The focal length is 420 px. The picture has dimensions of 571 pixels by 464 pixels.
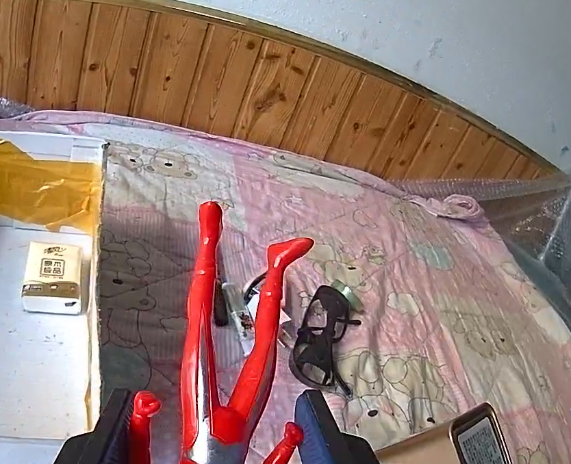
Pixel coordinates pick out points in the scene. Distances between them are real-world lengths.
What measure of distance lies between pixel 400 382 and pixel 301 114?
0.48 m

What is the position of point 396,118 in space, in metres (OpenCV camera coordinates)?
(0.215, -0.220, 0.772)

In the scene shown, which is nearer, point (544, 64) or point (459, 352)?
point (459, 352)

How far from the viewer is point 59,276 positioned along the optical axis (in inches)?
13.29

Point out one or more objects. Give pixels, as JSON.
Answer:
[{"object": "box", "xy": [98, 265]}]

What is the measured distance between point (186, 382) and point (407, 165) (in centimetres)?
81.4

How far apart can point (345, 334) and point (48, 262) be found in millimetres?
325

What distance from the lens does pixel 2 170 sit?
0.35 metres

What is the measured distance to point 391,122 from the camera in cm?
77.4

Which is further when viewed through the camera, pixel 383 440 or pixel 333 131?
pixel 333 131

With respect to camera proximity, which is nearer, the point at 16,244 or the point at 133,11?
the point at 16,244

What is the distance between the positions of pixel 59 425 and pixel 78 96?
1.786 feet

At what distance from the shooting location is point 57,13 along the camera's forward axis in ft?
1.70

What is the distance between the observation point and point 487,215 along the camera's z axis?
94.9cm

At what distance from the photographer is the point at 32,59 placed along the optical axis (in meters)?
0.55

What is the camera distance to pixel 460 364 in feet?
1.65

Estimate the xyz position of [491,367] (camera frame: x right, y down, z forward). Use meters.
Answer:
(0.301, 0.180, 0.529)

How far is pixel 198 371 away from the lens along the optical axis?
103mm
